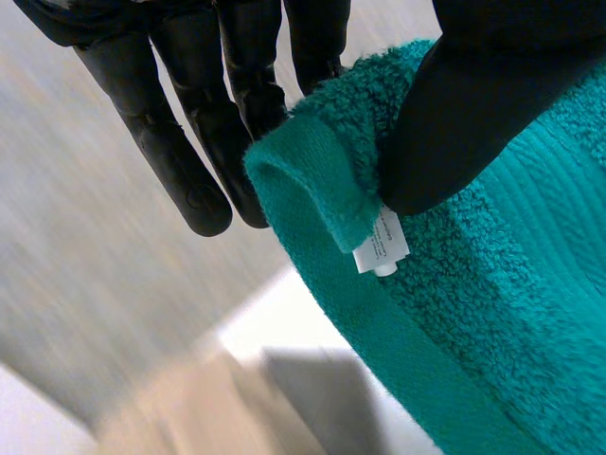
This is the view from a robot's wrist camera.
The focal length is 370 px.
I need to know which is nearer the camera, the point at (378, 430) or the point at (201, 333).
Answer: point at (378, 430)
How far away does the point at (97, 163) sit from the point where this was shot (mm)?
Answer: 502
What is the distance between the point at (98, 348) and the point at (247, 304), measured point to point (mm)?
Answer: 230
Estimate how far from the lens the point at (95, 320) is. (Unit: mm)
Answer: 543
From where this photo was taken, how far away is the point at (247, 304) (mm)?
Answer: 622
Give the depth of the point at (123, 307) relative to the camera. (Unit: mm)
Answer: 554
